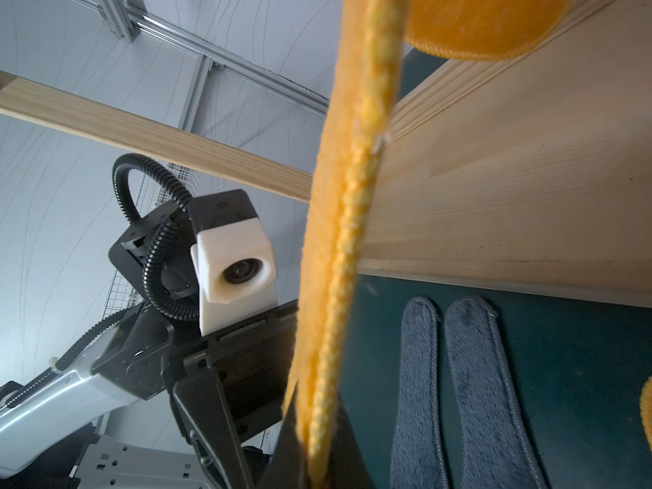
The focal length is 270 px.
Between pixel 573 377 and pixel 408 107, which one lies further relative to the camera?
pixel 408 107

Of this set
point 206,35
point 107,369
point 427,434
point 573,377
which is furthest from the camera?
point 206,35

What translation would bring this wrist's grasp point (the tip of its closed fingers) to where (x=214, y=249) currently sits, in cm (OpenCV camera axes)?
(-5.3, -4.6, 4.1)

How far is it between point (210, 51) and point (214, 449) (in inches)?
31.31

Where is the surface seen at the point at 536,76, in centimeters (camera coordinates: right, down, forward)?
(20.5, -15.4, 27.6)

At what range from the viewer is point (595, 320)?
195mm

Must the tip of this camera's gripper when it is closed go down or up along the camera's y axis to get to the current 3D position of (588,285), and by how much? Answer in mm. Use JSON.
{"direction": "up", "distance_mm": 22}

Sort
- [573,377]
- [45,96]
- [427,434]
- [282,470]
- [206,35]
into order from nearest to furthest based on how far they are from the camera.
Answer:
[282,470]
[573,377]
[427,434]
[45,96]
[206,35]

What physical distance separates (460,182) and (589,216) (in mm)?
132

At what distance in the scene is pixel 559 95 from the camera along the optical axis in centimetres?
25.2

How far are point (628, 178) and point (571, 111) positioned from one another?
76mm

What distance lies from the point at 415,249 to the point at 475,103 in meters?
0.180

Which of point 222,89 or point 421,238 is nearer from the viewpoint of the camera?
point 421,238

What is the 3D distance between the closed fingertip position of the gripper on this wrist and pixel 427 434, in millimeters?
253

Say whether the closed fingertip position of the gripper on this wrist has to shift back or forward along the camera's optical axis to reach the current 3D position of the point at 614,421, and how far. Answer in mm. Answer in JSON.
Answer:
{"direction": "forward", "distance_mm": 80}

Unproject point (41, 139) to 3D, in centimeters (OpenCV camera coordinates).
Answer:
(-62.7, -21.5, 56.5)

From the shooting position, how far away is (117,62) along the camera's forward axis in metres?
0.612

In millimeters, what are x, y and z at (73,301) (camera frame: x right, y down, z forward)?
(-575, 121, 595)

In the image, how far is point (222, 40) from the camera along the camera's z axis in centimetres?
65.6

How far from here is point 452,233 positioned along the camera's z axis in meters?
0.320

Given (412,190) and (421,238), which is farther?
(412,190)

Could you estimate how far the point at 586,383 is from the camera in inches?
7.54

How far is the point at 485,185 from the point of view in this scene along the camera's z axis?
0.296 metres

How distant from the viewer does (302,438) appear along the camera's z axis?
0.213 ft

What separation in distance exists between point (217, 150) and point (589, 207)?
1.389 ft

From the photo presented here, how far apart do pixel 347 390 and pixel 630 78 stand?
0.434 metres

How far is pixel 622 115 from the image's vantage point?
0.207 m
